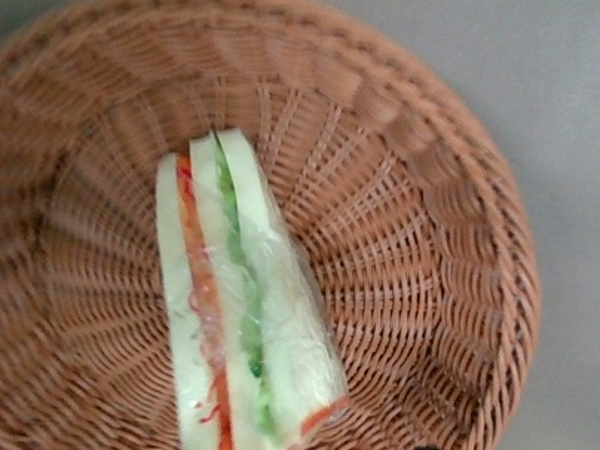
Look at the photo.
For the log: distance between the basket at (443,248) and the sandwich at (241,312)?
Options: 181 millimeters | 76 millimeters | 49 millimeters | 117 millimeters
117 millimeters
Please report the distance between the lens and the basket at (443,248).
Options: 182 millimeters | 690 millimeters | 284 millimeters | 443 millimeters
284 millimeters
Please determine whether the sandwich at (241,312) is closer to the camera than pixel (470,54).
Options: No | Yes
Yes
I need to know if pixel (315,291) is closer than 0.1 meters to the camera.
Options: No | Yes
No
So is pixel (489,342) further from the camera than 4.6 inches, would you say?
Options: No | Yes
Yes
